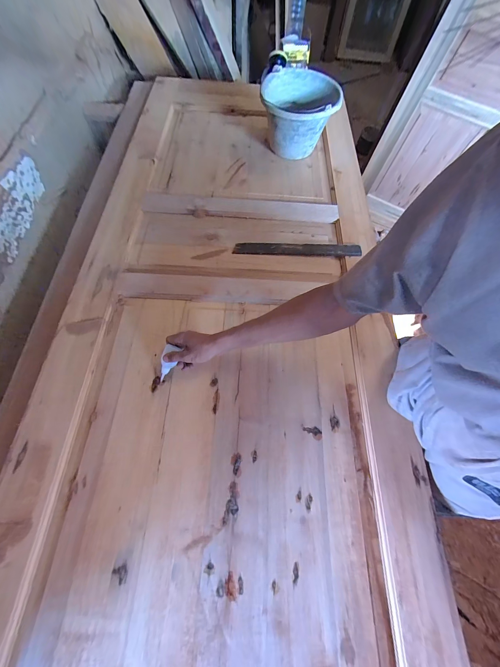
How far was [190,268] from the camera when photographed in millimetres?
669

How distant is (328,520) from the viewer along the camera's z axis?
1.451ft

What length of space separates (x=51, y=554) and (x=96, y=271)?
590 mm

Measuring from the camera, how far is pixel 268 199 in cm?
79.4

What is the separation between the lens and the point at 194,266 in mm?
669

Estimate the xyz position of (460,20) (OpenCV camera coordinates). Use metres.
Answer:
(1.013, -1.500, 1.158)

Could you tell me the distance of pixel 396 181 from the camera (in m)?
1.696

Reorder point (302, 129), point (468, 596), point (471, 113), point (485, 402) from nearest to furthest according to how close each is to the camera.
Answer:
point (485, 402)
point (302, 129)
point (468, 596)
point (471, 113)

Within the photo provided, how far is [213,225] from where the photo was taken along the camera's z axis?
0.735 m

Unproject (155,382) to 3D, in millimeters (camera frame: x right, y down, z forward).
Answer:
(-212, 110, 539)

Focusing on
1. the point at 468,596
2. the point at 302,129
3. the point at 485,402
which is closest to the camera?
the point at 485,402

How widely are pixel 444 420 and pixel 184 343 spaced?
1.594 ft

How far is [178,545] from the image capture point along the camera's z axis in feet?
1.387

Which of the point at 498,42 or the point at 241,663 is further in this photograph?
the point at 498,42

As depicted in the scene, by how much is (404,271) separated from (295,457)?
1.294 ft

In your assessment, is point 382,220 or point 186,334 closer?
point 186,334

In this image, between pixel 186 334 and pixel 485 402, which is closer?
pixel 485 402

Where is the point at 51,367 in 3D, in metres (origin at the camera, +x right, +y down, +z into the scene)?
(-0.437, 0.076, 0.531)

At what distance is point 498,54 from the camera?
1.202m

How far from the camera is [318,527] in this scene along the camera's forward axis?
438 mm

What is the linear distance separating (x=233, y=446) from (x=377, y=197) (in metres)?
2.039

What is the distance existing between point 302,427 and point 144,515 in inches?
13.22

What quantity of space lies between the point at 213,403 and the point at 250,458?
132mm
